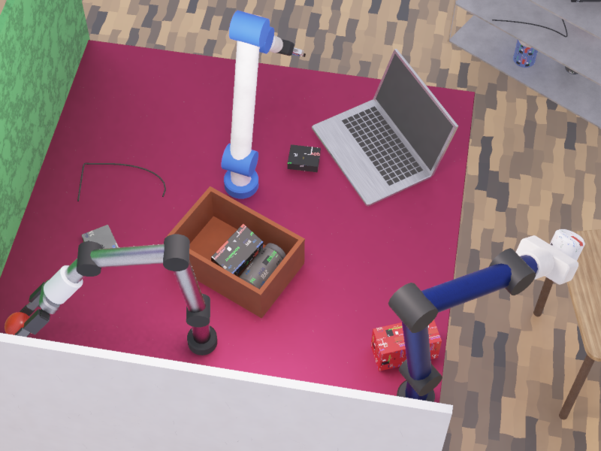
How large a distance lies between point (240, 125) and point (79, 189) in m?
0.52

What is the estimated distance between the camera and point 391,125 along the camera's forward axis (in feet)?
10.80

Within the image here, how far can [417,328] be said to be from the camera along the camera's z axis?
2.35 metres

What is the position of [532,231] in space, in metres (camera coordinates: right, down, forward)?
(0.827, 0.023, 4.090)

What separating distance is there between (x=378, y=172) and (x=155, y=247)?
2.812 ft

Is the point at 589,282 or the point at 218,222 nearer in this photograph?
the point at 218,222

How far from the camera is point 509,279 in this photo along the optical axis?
247.3 centimetres

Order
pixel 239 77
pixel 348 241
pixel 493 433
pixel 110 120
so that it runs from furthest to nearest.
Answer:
pixel 493 433 → pixel 110 120 → pixel 348 241 → pixel 239 77

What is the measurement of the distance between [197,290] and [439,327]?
0.66 meters

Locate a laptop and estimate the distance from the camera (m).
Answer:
[389,135], 3.270 m

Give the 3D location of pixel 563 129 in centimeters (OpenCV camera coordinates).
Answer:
(99.9, -36.3, 434.9)

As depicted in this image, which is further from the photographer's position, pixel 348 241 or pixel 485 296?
pixel 485 296

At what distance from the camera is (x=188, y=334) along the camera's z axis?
2885 millimetres

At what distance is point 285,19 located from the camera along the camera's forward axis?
4657 millimetres

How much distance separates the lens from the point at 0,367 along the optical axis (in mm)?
2663

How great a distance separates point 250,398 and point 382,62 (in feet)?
7.42

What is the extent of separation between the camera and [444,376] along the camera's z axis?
377.1 centimetres

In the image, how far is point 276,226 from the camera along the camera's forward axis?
9.727ft
